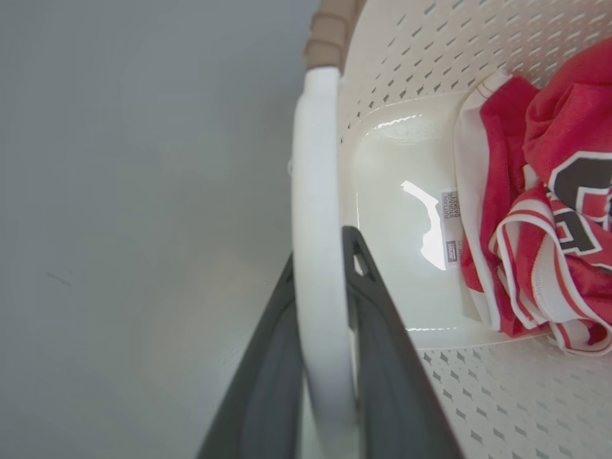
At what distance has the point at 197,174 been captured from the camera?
250 millimetres

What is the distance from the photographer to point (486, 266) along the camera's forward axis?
0.628 feet

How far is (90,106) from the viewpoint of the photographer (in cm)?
24.9

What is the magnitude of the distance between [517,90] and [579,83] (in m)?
0.04

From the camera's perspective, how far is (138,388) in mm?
267

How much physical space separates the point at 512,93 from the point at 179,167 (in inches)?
9.49

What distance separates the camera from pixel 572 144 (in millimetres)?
137

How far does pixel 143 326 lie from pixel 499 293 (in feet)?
0.88

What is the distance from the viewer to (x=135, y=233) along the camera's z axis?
256 millimetres

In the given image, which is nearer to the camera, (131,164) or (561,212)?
(561,212)

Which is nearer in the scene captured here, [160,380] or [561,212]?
[561,212]

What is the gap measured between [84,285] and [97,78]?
169 mm

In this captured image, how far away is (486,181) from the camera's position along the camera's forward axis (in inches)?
7.50

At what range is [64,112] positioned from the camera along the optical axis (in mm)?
251

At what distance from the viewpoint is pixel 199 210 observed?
0.25 metres

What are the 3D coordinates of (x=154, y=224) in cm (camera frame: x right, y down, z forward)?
(-12.2, -0.4, 25.5)

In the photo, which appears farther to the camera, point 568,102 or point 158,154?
point 158,154

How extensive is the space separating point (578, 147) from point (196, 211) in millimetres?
247

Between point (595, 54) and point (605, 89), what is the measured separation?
0.060ft

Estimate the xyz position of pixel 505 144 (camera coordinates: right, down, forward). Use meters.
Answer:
(0.126, -0.054, 0.188)

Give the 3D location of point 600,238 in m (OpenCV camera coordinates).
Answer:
(0.142, 0.004, 0.140)
